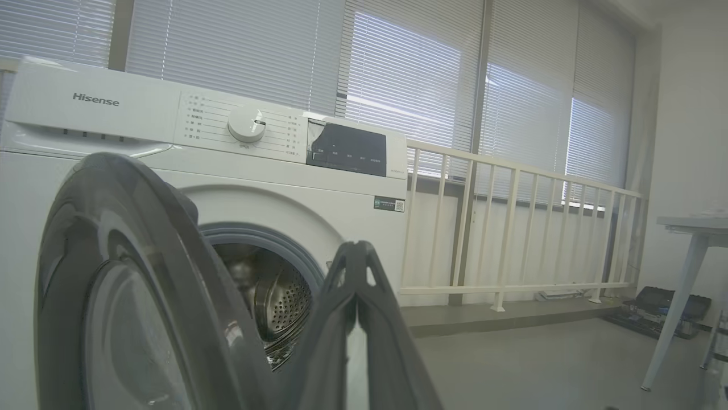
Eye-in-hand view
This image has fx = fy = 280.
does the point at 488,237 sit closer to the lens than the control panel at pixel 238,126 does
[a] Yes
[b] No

b

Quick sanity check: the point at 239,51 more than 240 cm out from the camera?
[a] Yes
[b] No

b

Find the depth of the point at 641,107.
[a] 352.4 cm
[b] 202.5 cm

b

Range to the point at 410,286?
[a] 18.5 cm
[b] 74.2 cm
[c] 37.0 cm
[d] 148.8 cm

d

